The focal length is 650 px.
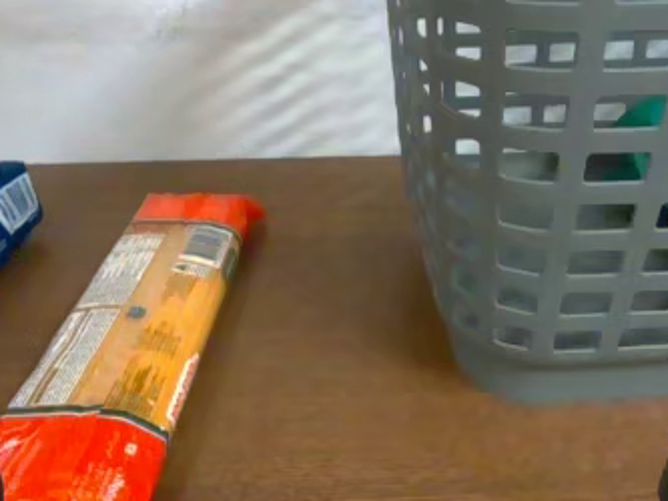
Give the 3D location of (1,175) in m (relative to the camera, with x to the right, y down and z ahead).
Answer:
(-0.238, -0.054, 0.468)

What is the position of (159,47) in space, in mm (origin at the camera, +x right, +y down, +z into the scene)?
(-153, -179, 573)

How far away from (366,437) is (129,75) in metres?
0.417

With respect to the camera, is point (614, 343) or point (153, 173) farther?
point (153, 173)

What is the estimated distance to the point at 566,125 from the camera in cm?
22.9

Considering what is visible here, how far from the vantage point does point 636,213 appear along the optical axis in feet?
0.843

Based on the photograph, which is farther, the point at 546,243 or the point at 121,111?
the point at 121,111

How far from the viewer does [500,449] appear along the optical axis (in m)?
0.311

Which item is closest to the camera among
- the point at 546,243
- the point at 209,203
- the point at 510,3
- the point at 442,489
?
the point at 510,3

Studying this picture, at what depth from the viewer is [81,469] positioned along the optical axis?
0.269 metres

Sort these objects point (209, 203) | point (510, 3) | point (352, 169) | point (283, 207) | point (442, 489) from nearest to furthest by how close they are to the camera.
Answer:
point (510, 3)
point (442, 489)
point (209, 203)
point (283, 207)
point (352, 169)

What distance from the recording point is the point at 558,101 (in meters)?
0.254

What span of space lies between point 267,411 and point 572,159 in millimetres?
198

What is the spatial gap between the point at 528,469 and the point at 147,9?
18.60 inches

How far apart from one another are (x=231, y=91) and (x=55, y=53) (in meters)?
0.159

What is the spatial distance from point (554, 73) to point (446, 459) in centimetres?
18.4

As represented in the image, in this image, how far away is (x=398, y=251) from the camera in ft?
1.547

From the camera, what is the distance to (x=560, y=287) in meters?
0.283

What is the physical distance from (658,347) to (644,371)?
0.067ft

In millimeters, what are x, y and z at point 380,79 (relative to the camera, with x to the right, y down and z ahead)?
(42, -154, 583)

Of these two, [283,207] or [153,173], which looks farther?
[153,173]

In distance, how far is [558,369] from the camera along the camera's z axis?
32.5 cm

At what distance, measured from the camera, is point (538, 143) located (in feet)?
0.776
